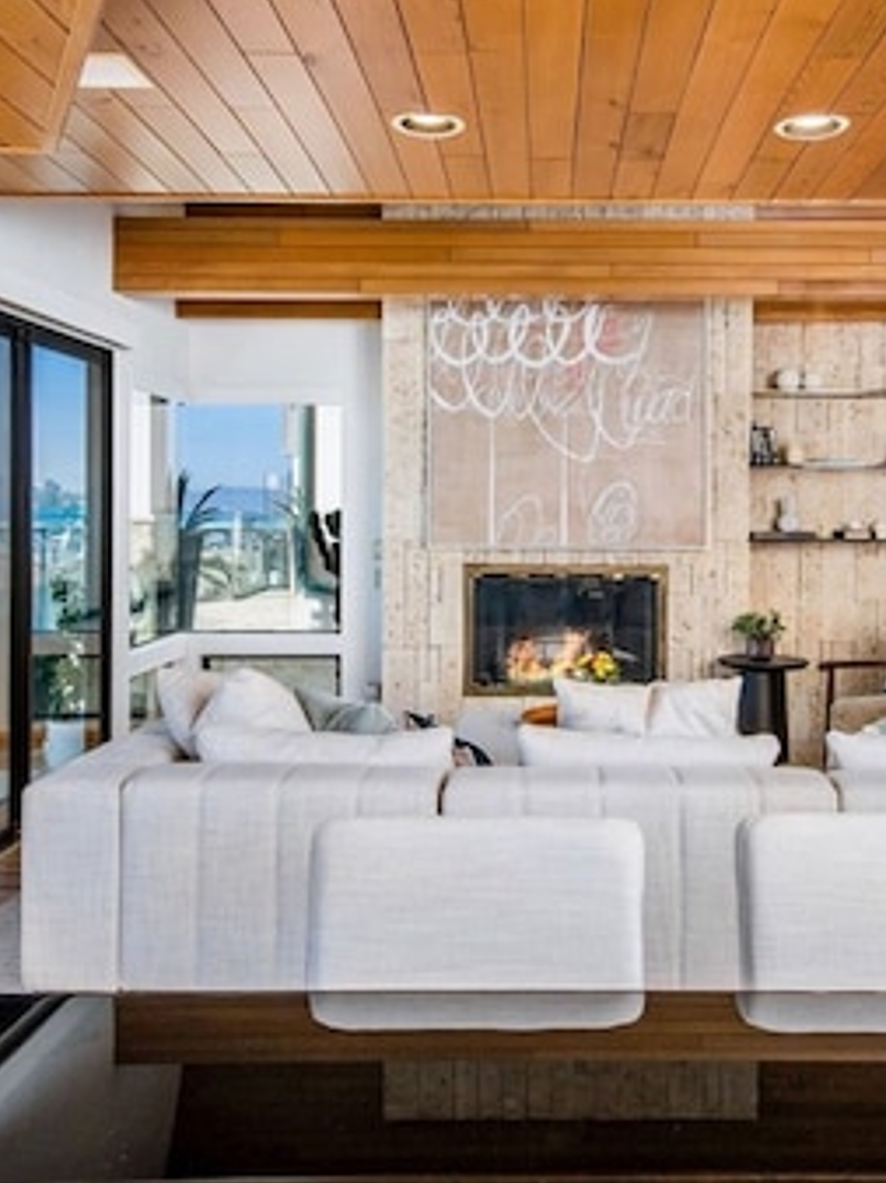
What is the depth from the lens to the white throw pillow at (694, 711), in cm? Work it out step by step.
Edges: (648, 705), (739, 708)
Actual size parallel to the image plane ≈ 26.6 cm
Size in the image = √((739 - 648)² + (708 - 705)²) = 91 px
Focal length ≈ 1260 px
Depth = focal length · actual size / size in the image = 1260 · 26.6 / 91 = 368.3 cm
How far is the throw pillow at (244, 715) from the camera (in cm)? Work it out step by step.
Edges: (192, 738), (302, 704)
Actual size parallel to the image plane ≈ 33.5 cm
Size in the image = √((302 - 192)² + (738 - 704)²) = 115 px
Depth = focal length · actual size / size in the image = 1260 · 33.5 / 115 = 367.0 cm
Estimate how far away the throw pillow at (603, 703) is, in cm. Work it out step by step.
Edges: (555, 700), (649, 708)
Actual size parallel to the image plane ≈ 27.6 cm
Size in the image = √((649 - 555)² + (708 - 700)²) = 94 px
Depth = focal length · actual size / size in the image = 1260 · 27.6 / 94 = 370.0 cm
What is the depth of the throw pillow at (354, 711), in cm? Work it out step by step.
Edges: (301, 708), (400, 725)
Actual size parallel to the image plane ≈ 32.0 cm
Size in the image = √((400 - 301)² + (725 - 708)²) = 100 px
Depth = focal length · actual size / size in the image = 1260 · 32.0 / 100 = 403.2 cm
